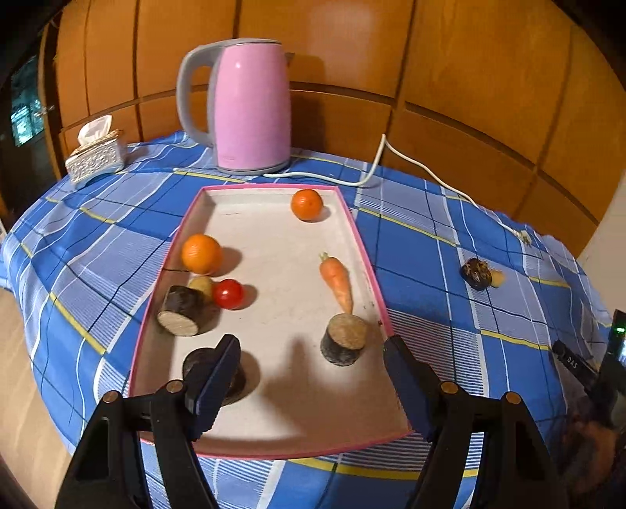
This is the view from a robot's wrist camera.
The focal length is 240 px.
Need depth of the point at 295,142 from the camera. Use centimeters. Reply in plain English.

Somewhere near 50.4 cm.

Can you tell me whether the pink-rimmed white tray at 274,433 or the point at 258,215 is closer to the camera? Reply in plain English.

Should be the pink-rimmed white tray at 274,433.

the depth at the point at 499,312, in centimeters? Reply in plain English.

Close to 24.2 cm.

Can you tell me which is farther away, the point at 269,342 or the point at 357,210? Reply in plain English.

That would be the point at 357,210.

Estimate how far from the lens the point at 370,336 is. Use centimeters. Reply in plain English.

Maybe 19.5 cm.

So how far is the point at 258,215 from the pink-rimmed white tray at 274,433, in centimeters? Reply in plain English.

Straight line: 25.0 cm.

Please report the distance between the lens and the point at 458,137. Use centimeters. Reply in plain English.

The camera is 39.2 cm from the point at 458,137.

